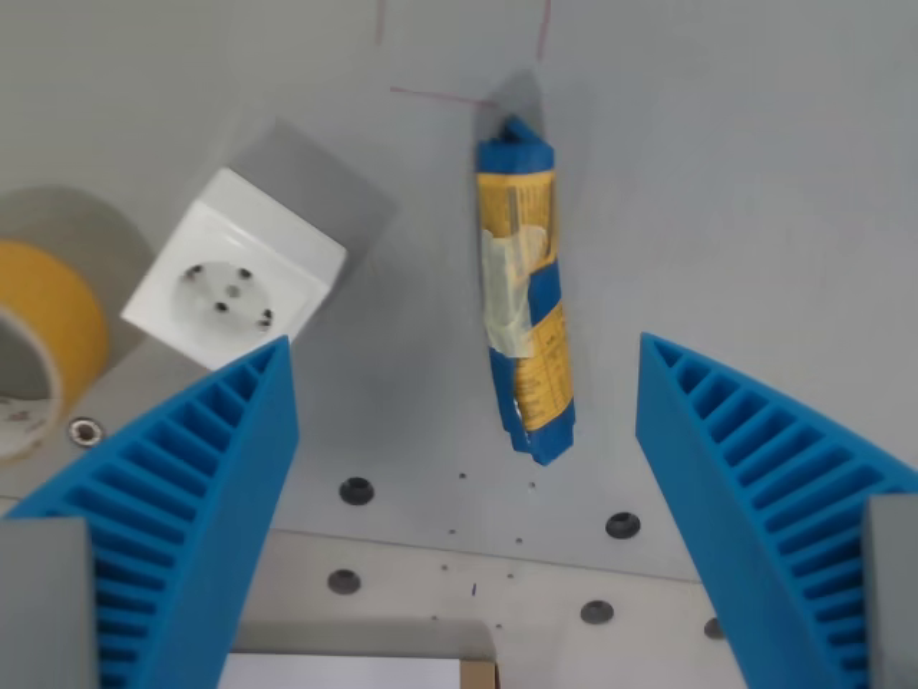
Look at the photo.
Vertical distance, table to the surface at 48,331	44 millimetres
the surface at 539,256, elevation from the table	27 millimetres
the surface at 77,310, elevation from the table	17 millimetres
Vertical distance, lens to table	368 millimetres
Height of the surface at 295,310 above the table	51 millimetres
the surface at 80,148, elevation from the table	0 millimetres
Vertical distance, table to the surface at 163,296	47 millimetres
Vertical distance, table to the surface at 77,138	0 millimetres
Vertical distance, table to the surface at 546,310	24 millimetres
